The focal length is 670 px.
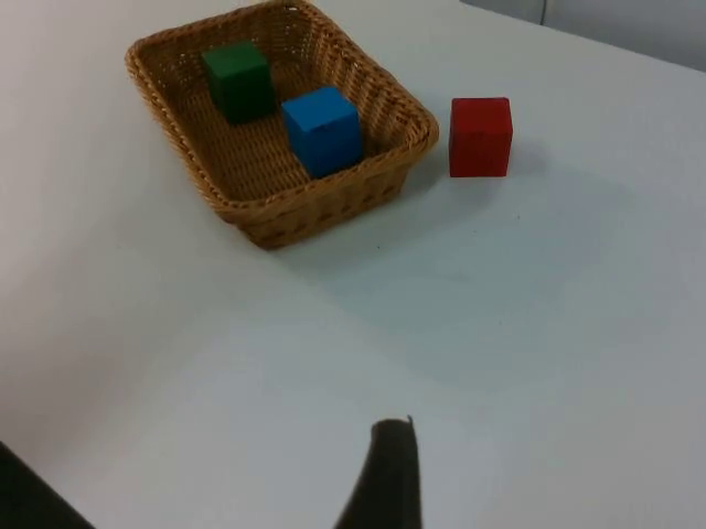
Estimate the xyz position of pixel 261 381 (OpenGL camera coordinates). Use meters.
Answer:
(-0.062, -0.068, -0.462)

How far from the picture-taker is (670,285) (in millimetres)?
499

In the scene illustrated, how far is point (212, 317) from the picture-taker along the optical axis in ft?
1.646

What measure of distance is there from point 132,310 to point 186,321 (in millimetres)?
45

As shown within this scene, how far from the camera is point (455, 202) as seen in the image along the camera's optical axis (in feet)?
1.873

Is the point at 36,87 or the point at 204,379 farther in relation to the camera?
the point at 36,87

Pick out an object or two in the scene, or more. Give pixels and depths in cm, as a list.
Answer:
- red cube [482,135]: 55.6 cm
- basket [321,211]: 52.7 cm

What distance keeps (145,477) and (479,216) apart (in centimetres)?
32.3

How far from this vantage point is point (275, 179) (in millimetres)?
589

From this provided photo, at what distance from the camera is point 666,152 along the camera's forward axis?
1.962ft

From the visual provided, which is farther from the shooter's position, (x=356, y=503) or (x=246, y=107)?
(x=246, y=107)

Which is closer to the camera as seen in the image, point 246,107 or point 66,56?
point 246,107

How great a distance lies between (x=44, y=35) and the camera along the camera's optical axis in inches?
31.26

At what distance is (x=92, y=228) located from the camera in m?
0.573

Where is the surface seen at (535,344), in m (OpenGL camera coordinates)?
(0.128, -0.042, -0.470)

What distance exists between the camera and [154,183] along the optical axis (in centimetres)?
60.7

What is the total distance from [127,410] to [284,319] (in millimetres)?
124

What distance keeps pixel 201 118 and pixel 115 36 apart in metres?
0.221
